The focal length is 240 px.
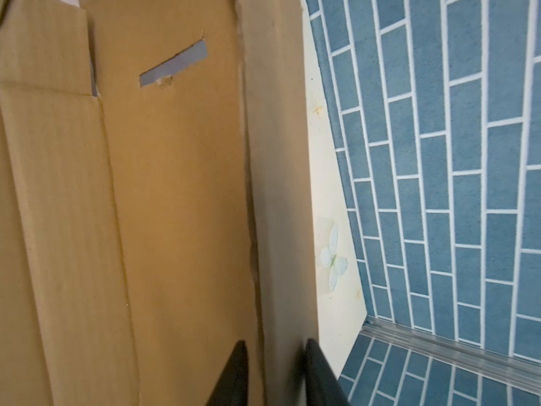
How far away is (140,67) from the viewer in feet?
0.50

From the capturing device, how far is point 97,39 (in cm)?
17.5

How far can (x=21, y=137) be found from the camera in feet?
0.49

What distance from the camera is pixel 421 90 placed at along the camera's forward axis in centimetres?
37.3

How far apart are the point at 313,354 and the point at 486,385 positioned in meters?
0.61

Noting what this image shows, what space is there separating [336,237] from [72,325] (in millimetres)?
397

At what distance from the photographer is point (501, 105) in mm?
327

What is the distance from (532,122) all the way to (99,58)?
1.566 ft

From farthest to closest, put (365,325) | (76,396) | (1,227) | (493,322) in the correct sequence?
(365,325) > (493,322) > (76,396) > (1,227)

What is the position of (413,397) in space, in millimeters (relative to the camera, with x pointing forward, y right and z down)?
(465, 283, 358)

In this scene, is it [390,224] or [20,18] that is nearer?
[20,18]

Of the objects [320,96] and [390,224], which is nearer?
[320,96]

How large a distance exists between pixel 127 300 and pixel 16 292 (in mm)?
65

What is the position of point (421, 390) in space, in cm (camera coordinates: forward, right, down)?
(47.1, 30.2, 35.0)

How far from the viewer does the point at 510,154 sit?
339 millimetres

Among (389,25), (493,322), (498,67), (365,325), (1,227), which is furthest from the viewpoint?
(365,325)

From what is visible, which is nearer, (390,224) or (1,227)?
(1,227)

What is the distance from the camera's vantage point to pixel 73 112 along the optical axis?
170 mm

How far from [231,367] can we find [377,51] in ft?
1.48

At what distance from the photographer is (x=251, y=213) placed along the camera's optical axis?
76 millimetres

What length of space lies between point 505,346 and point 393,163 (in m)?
0.39

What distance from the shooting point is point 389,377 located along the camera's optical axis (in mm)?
510

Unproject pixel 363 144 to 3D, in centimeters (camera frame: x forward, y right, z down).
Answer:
(45.9, 17.4, -10.0)
